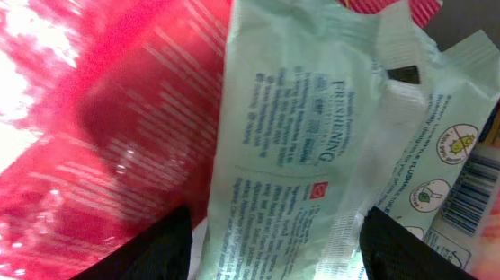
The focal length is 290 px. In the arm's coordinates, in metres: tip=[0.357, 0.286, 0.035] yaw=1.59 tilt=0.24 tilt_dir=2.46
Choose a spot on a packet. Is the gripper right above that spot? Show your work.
Packet: pixel (309, 91)
Where the gripper would land: (270, 221)
Offset right in the picture ≈ 0.006 m
Offset up in the picture ≈ 0.047 m
Picture right, in the arm's axes = (cos(yaw), sin(yaw)) = (cos(1.59), sin(1.59)) = (-0.019, 1.000)
Picture up, in the arm's axes = (-sin(yaw), cos(yaw)) = (-1.000, -0.019)
Move = offset right · picture right + offset up · picture up = 0.006 · (-0.019, 1.000) + 0.047 · (-1.000, -0.019) = (-0.047, 0.005) m
Target = tip + move = (0.357, 0.286) + (-0.047, 0.005) = (0.310, 0.291) m
Distance to move = √((-0.047)² + 0.005²) = 0.047 m
Lined up (within 0.02 m)? 0.047 ≥ 0.02, so no
